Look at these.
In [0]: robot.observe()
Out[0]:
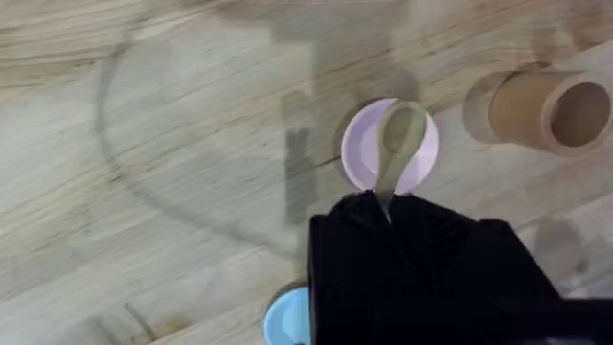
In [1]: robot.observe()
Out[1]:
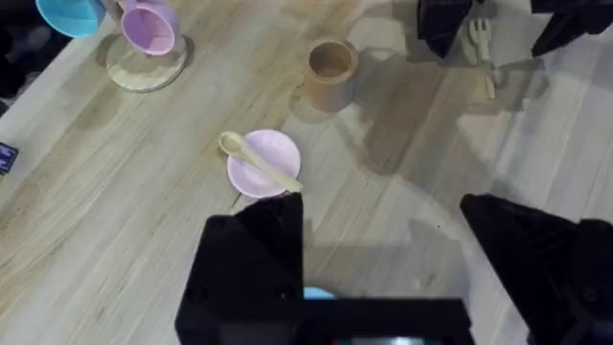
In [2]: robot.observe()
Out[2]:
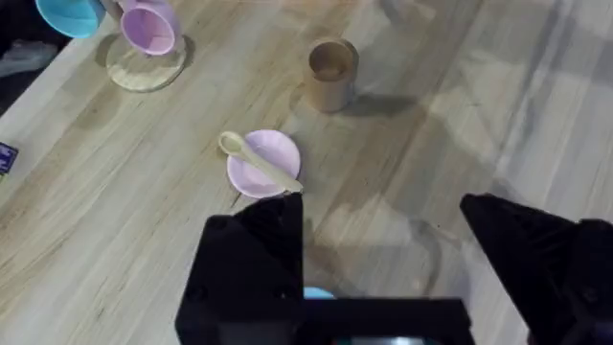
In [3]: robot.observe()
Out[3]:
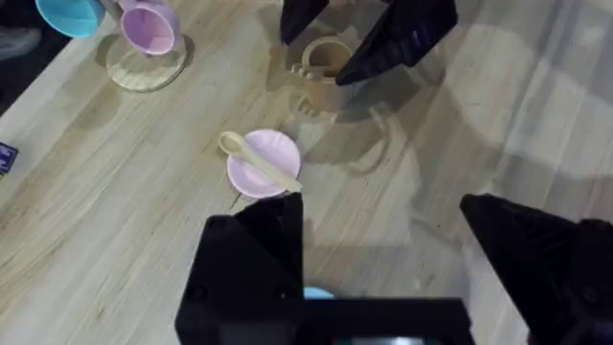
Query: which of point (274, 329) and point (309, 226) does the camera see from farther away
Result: It's point (309, 226).
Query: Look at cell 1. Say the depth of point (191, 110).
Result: The depth is 41.5 cm.
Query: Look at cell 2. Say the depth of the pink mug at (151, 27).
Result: Looks like 38.1 cm.
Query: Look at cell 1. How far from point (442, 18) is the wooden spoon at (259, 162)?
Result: Looks like 22.8 cm.
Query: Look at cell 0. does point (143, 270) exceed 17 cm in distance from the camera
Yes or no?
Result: yes
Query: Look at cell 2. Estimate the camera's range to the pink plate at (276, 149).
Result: The camera is 38.5 cm from the pink plate at (276, 149).
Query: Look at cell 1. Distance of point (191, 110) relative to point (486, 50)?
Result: Just about 35.8 cm.
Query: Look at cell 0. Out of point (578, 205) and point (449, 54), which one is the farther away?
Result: Point (578, 205), it's more distant.
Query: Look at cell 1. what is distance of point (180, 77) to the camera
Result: Approximately 43.1 cm.
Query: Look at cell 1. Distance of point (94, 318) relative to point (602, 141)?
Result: Just about 55.5 cm.
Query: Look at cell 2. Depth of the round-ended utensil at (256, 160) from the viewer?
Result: 37.1 cm from the camera.
